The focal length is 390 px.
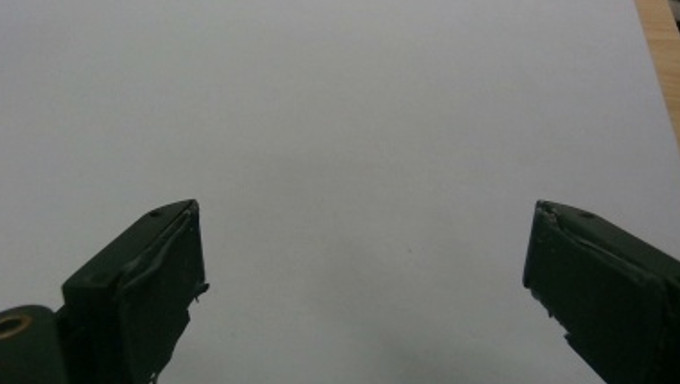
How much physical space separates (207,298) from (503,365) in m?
0.108

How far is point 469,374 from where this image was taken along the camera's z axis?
13.0 centimetres

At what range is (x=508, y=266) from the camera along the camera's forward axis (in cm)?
15.3

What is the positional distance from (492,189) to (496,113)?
0.050 metres

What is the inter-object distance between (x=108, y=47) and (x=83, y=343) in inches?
9.37

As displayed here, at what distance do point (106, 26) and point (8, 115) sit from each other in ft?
0.298

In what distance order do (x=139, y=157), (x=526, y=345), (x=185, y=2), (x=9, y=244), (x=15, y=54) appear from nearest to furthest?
(x=526, y=345), (x=9, y=244), (x=139, y=157), (x=15, y=54), (x=185, y=2)

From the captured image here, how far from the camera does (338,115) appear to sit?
0.667 feet

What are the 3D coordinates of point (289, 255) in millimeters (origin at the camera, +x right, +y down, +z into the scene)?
(-20, 26, 156)

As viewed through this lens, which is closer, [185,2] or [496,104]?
[496,104]

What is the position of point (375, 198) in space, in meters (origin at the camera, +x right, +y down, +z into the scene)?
(0.016, 0.003, 0.172)

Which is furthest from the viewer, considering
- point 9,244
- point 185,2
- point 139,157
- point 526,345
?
point 185,2

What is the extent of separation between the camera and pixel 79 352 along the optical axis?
0.201 ft

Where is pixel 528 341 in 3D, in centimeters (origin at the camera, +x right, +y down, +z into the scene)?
(6.6, 5.2, 13.7)

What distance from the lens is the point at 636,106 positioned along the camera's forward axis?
0.682 ft

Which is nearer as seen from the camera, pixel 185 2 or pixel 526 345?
pixel 526 345

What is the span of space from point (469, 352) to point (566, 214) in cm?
7.1

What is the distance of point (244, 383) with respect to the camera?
12.8 centimetres

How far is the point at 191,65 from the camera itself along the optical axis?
229mm

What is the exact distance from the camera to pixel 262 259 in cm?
15.5

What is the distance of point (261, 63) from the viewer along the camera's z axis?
0.230m

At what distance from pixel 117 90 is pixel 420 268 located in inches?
7.48
